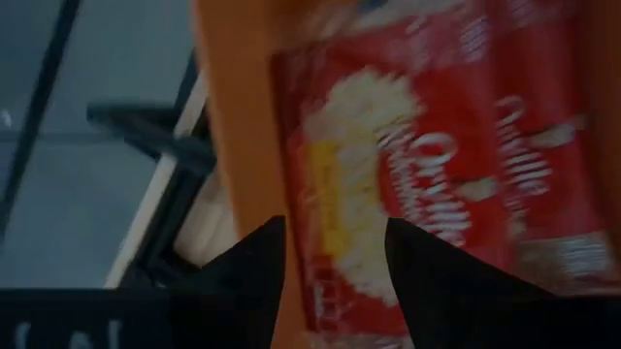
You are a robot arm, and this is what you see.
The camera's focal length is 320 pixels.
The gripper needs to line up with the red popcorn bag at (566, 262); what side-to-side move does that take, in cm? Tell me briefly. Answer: Just about 10.6 centimeters to the right.
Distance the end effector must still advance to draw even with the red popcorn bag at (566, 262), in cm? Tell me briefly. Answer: 2.5 centimeters along the approach axis.
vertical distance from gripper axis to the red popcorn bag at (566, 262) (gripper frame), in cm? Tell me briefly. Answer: Just 3.0 centimeters down.
